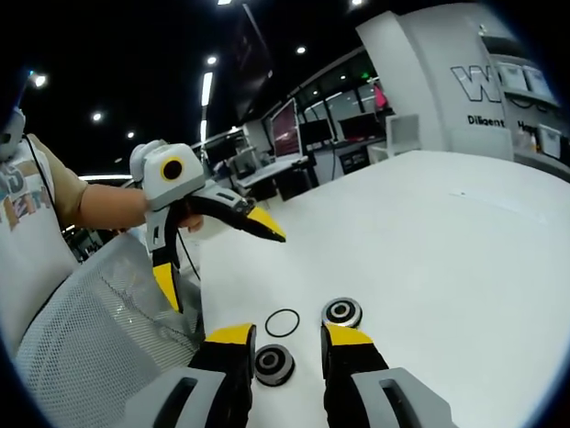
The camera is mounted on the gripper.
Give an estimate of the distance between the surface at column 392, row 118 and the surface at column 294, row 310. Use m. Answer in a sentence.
The actual distance between the surface at column 392, row 118 and the surface at column 294, row 310 is close to 1.719 meters.
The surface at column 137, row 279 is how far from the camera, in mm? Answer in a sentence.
From where the picture was taken, the surface at column 137, row 279 is about 226 millimeters away.
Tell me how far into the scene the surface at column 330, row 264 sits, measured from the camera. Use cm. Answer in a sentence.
From where the picture was taken, the surface at column 330, row 264 is about 27.9 centimeters away.
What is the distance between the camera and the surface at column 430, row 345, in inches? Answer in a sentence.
Looking through the camera, the surface at column 430, row 345 is about 4.3 inches away.
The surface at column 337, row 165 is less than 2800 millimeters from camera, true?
Yes.
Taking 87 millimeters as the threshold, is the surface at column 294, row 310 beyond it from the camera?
Yes.
